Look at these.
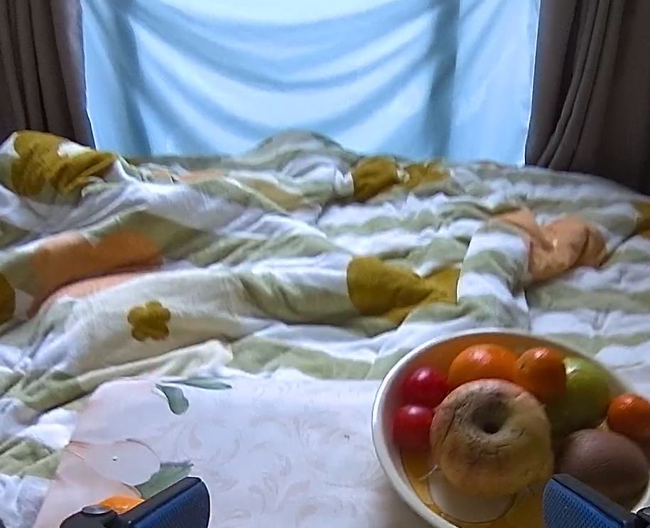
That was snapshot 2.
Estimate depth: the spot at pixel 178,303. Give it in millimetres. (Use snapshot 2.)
around 738 millimetres
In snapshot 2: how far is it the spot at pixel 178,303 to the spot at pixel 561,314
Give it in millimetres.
around 580 millimetres
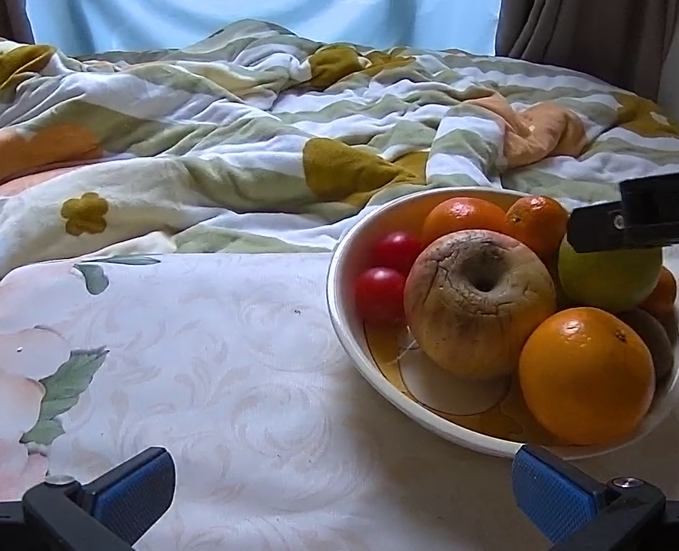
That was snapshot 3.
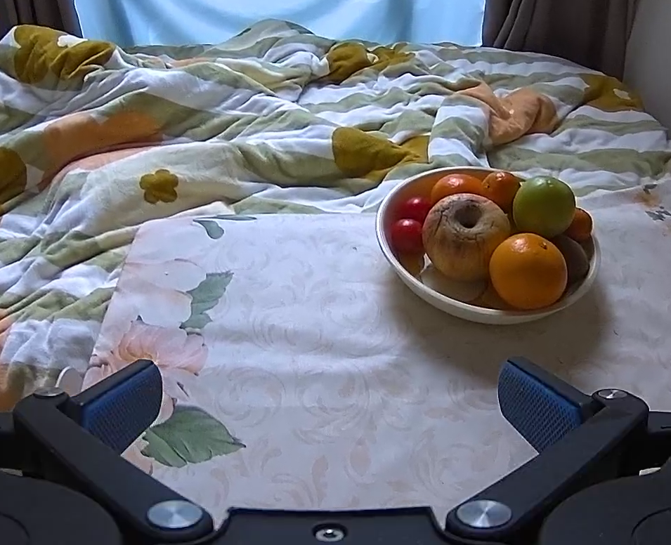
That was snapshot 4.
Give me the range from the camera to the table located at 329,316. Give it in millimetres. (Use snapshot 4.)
around 402 millimetres
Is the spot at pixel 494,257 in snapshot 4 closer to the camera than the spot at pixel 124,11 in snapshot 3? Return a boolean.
true
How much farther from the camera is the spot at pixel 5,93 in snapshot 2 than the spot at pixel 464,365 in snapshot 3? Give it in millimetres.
991 millimetres
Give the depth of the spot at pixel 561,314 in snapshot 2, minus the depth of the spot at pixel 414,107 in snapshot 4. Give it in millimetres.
-248 millimetres
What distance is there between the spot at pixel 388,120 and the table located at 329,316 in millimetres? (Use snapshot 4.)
around 683 millimetres
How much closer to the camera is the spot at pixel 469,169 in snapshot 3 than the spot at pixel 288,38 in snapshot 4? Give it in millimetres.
568 millimetres
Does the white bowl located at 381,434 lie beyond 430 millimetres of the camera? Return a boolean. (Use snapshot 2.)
false
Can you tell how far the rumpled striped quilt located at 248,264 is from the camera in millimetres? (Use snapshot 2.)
around 848 millimetres
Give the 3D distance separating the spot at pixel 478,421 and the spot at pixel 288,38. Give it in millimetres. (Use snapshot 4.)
around 1155 millimetres
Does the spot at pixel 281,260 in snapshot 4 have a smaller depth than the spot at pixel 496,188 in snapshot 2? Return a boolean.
true
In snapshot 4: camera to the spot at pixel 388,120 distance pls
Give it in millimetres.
around 991 millimetres
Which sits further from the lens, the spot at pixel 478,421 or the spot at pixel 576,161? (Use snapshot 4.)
the spot at pixel 576,161
